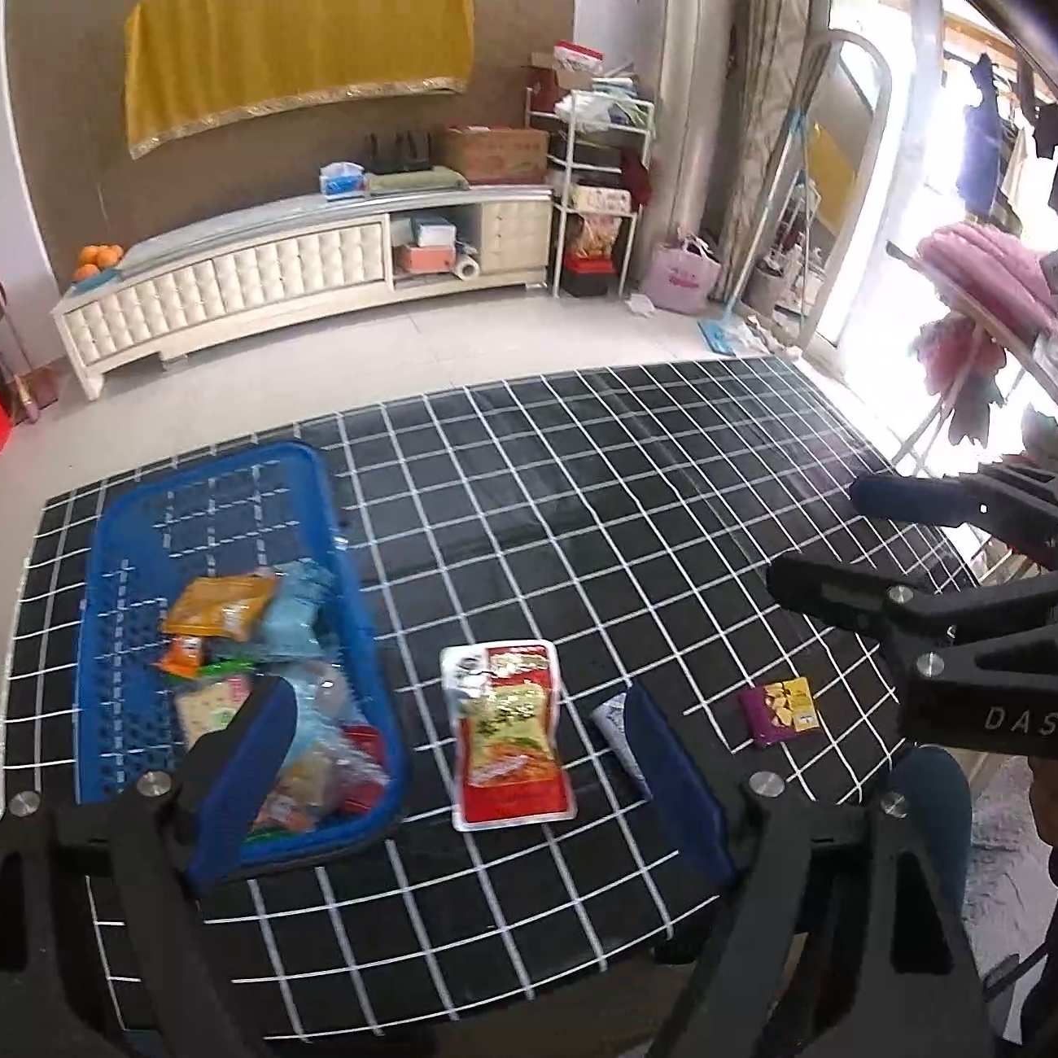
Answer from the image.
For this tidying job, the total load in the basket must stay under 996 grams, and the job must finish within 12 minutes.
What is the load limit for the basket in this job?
The basket's load must stay under 996 grams.

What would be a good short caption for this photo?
Gripper sorting snacks at home

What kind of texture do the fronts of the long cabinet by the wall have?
They have a padded-looking, tufted pattern of raised squares.

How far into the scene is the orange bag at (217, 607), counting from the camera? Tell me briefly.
0.331m, roughly.

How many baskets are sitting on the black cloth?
One

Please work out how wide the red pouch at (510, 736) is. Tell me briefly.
Best guess: 0.069m.

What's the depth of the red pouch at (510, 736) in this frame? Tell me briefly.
0.312m or so.

